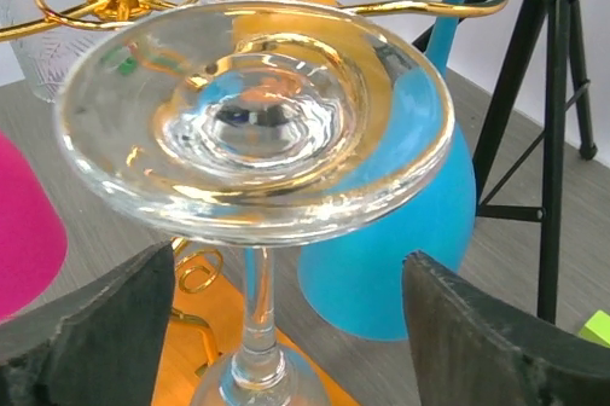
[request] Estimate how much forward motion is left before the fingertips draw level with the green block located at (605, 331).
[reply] Approximately 103 mm.
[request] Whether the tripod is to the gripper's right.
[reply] Yes.
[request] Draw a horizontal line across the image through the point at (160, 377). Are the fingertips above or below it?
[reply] Above.
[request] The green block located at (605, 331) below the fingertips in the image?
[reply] Yes.
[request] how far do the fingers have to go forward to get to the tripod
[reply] Approximately 233 mm.
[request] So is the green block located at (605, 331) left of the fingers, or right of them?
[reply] Right.
